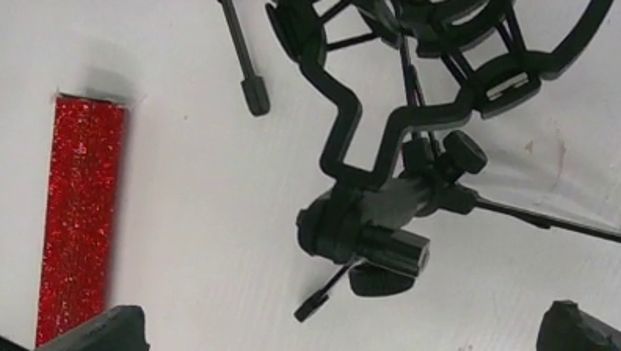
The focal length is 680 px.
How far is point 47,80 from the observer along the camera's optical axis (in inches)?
17.62

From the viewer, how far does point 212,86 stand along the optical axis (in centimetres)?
40.6

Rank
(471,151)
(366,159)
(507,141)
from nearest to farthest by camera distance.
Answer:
(471,151) < (507,141) < (366,159)

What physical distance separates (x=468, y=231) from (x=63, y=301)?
0.806ft

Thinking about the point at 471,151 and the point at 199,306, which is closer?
the point at 471,151

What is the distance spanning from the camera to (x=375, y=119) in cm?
37.2

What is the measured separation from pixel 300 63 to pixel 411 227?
0.643ft

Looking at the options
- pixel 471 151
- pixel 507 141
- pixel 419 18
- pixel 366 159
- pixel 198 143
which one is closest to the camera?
pixel 419 18

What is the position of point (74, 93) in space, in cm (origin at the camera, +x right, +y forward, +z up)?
(-14.8, 44.1, 5.1)

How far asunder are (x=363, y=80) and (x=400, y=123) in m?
0.196

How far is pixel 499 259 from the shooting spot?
353 millimetres

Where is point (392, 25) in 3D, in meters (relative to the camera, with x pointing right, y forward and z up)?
(0.023, 0.188, 0.041)

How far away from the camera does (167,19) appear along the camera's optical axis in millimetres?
414

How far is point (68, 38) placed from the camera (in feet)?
1.444

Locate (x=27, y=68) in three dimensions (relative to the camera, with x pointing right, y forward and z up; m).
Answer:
(-0.181, 0.453, 0.068)

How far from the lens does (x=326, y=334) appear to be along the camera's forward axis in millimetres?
390

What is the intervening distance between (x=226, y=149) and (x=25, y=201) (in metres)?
0.154

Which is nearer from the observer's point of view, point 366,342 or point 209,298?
point 366,342

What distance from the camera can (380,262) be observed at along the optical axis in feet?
0.582

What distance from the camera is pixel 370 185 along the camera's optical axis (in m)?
0.180

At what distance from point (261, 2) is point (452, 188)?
0.543ft

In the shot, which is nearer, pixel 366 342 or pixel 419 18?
pixel 419 18

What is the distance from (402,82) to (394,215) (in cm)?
17.1
